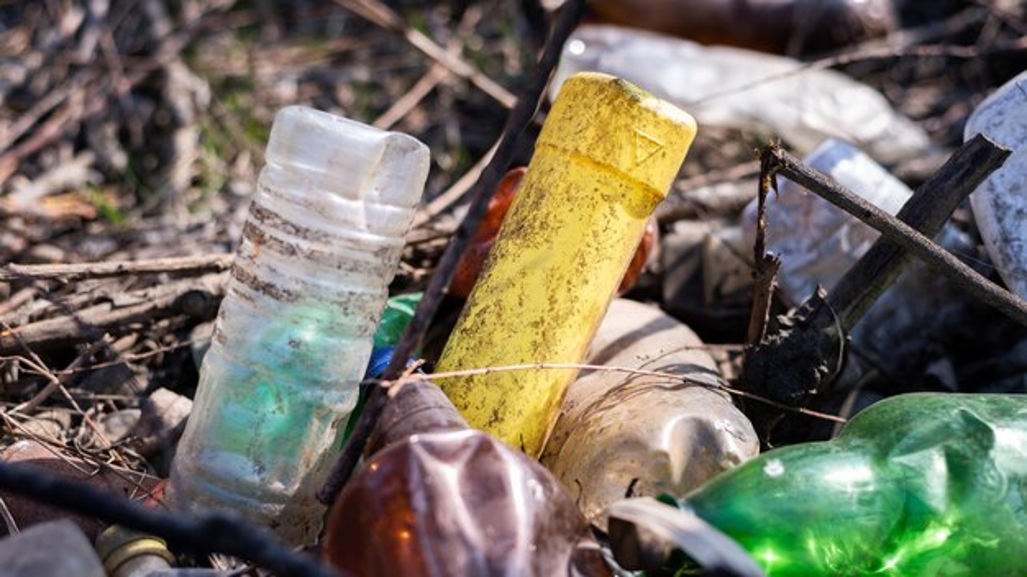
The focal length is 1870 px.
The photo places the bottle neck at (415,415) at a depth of 73.3 cm.
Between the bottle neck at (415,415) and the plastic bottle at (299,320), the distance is 8.7 cm.
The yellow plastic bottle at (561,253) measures 5.5 cm across.
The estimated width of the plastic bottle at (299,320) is 6.4 cm.
